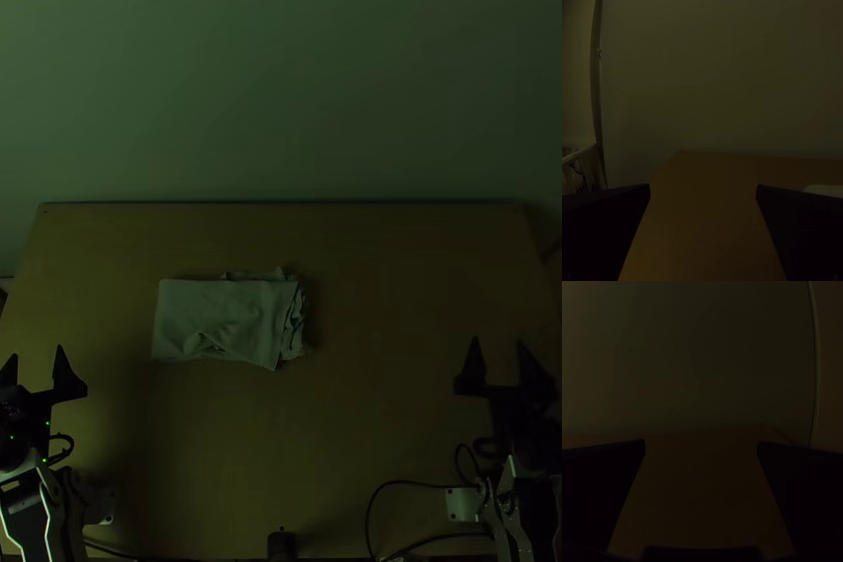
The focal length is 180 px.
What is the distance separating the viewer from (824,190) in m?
0.312

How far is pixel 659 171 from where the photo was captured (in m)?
0.437

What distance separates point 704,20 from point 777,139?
467 mm

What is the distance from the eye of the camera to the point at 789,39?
461 mm

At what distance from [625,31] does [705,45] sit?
338mm

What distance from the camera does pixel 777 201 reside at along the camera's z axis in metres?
0.077

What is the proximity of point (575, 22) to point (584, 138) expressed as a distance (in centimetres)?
62.4

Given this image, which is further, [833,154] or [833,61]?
[833,154]

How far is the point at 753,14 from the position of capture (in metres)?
0.463

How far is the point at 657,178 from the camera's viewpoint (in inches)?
15.78

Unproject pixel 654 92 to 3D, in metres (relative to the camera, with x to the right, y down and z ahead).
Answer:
(-0.170, -0.171, 0.607)

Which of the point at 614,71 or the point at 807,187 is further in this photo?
the point at 614,71

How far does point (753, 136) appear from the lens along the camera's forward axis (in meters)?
0.574

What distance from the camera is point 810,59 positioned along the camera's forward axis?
462 mm

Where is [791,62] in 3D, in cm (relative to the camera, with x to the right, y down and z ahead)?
(28.2, -25.0, 48.1)

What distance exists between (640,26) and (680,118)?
0.395m

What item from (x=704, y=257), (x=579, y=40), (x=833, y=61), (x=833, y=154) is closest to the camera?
(x=704, y=257)

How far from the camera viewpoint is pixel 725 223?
258mm

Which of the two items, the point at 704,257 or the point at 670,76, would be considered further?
the point at 670,76

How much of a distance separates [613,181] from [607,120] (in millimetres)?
300

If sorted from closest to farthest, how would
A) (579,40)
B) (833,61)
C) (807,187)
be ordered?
(807,187) < (833,61) < (579,40)

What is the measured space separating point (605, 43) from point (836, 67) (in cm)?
89.2

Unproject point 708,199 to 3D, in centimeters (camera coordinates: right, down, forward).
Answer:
(1.0, 10.9, 32.4)
